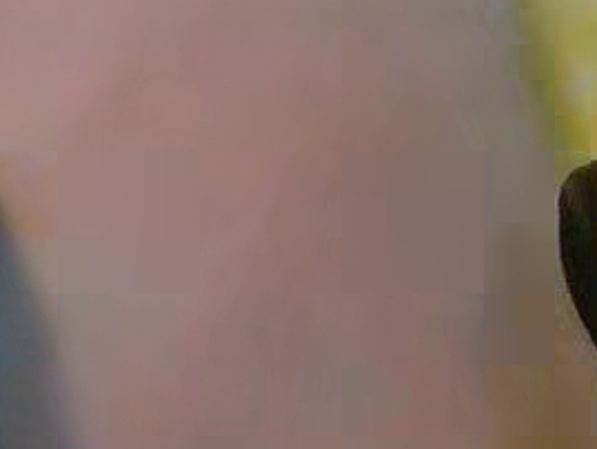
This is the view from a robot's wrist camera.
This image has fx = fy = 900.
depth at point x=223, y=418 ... 98 mm.
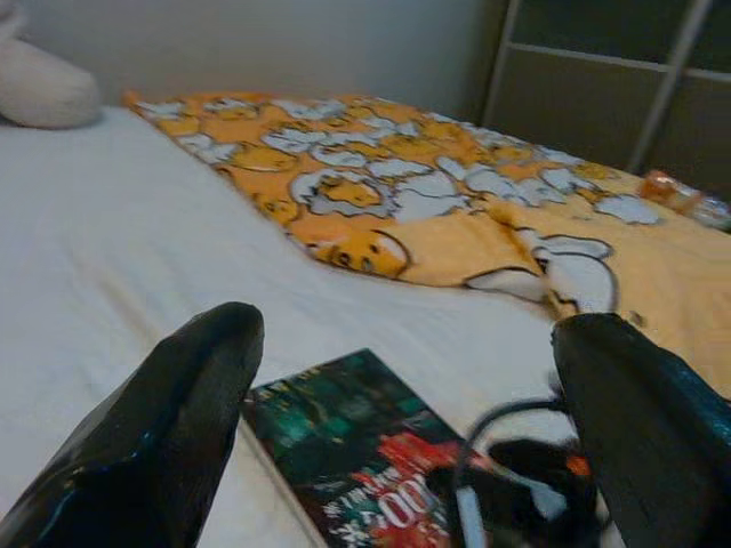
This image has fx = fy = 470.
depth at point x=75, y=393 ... 369 mm.
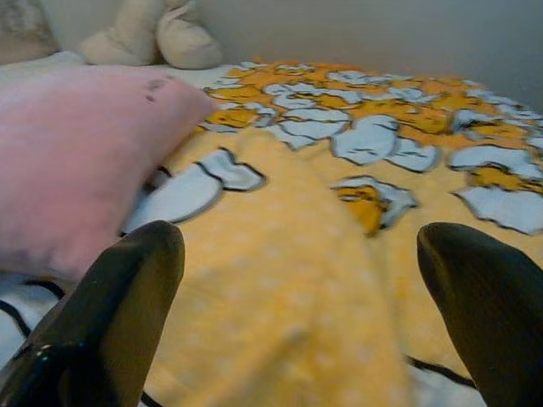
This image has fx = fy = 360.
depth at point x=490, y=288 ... 72 mm.
